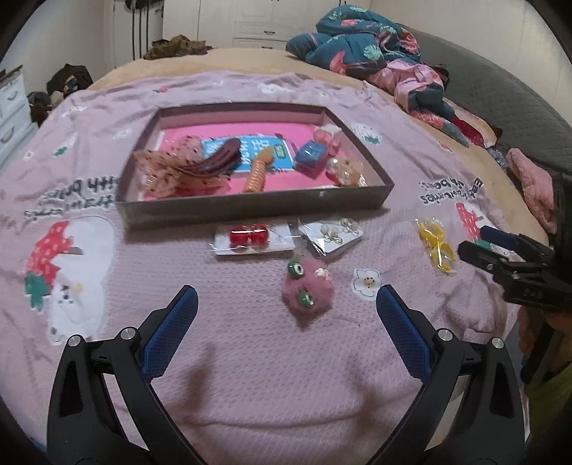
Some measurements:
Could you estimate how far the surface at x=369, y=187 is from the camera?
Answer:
0.226m
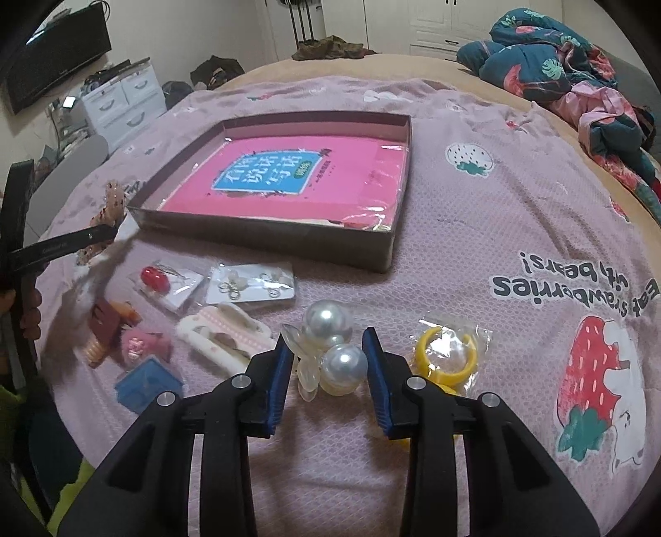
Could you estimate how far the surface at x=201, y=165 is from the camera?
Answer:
0.328m
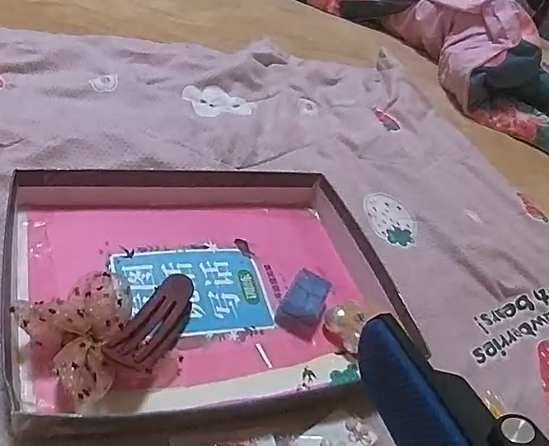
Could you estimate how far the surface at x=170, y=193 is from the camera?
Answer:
0.460m
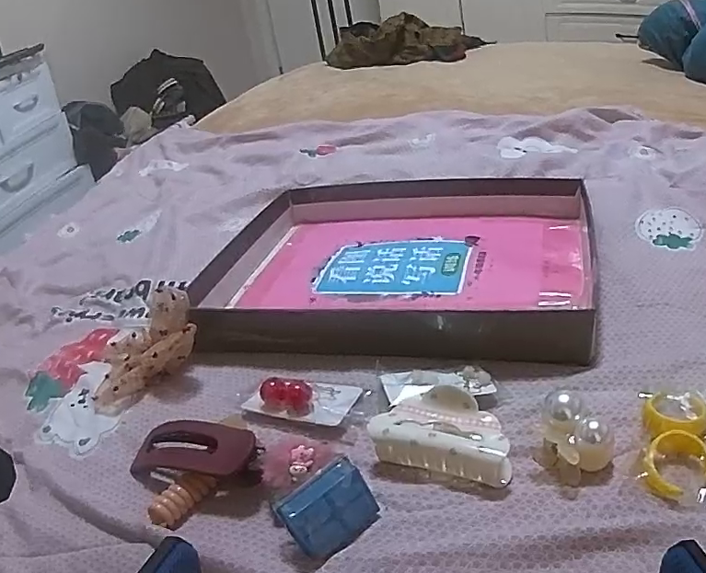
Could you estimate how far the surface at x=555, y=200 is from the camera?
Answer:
0.511m
